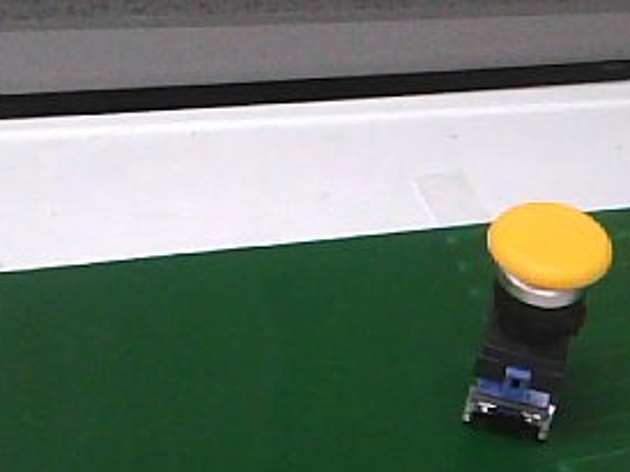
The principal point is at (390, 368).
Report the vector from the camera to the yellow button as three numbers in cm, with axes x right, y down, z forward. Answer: (4.6, -3.7, 34.1)
